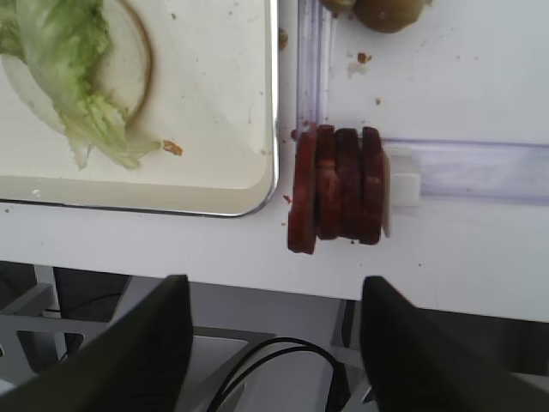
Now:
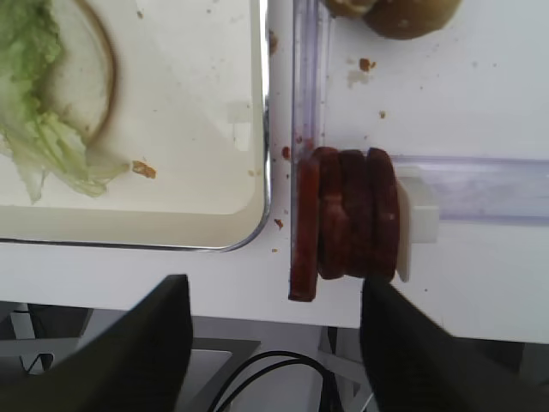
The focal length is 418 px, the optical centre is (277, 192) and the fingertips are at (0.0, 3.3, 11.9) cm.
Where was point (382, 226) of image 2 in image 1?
[368, 188]
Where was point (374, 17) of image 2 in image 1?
[360, 10]
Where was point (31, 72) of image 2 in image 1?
[84, 59]
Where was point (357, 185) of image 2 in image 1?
[349, 154]
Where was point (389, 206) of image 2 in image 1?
[375, 171]
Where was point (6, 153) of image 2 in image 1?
[59, 129]
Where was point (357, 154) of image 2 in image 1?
[352, 131]
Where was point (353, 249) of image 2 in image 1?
[344, 208]
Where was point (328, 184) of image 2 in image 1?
[323, 152]
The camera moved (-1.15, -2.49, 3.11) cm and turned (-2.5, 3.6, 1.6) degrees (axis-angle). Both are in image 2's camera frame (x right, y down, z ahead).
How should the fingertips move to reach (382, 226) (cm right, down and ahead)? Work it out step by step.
Same point in image 1: (368, 188)
Lens distortion: small
Corrected for the turn = (368, 188) rotated by (2.5, -3.6, -1.6) degrees = (341, 168)
Shift in y = 168 - 226 = -58 px
Pixels from centre = 168 - 192 = -24 px
Depth = (focal length * move down - pixels from centre * move ahead) / shift = (418 * (-2.49) - (-24) * 3.11) / (-58) = (-1040.82 - (-74.64)) / (-58) = -966.18 / (-58) = 16.7 cm
Right of the camera = (x - centre x) * depth / focal length = (382 - 277) * 16.7 / 418 = 4.2 cm
Down from the camera = (y - centre y) * depth / focal length = (226 - 192) * 16.7 / 418 = 1.4 cm
From the fingertips = (right, down, depth) - fingertips = (4.2, 1.4, 16.7) - (0.0, 3.3, 11.9) = (4.2, -1.9, 4.8) cm
Is that point where the fingertips would close? no
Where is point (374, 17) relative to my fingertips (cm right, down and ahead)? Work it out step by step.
Same point in image 1: (360, 10)
Lens distortion: small
Corrected for the turn = (360, 10) rotated by (2.5, -3.6, -1.6) degrees = (329, -12)
Shift in x = 329 - 374 = -45 px
Pixels from centre = 329 - 277 = 52 px
Depth = (focal length * move right - pixels from centre * move ahead) / shift = (418 * (-1.15) - 52 * 3.11) / (-45) = (-480.7 - 161.72) / (-45) = -642.42 / (-45) = 14.3 cm
Right of the camera = (x - centre x) * depth / focal length = (374 - 277) * 14.3 / 418 = 3.3 cm
Down from the camera = (y - centre y) * depth / focal length = (17 - 192) * 14.3 / 418 = -6.0 cm
From the fingertips = (right, down, depth) - fingertips = (3.3, -6.0, 14.3) - (0.0, 3.3, 11.9) = (3.3, -9.3, 2.4) cm
Is that point where the fingertips would close? no
